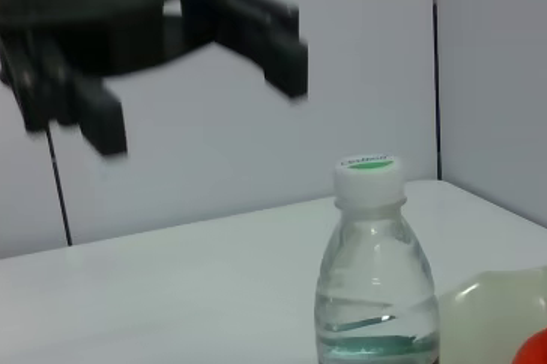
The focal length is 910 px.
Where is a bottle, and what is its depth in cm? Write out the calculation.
Location: (377, 354)
Opposite edges: (316, 339), (439, 335)
Apparent span = √((439 − 316)² + (339 − 335)²) = 123 px
Physical span ≈ 5.8 cm
Depth = focal length × physical span ÷ apparent span = 910 × 5.8 ÷ 123 = 42.9 cm
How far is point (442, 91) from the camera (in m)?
0.96
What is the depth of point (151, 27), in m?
0.37
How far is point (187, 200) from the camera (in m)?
0.91
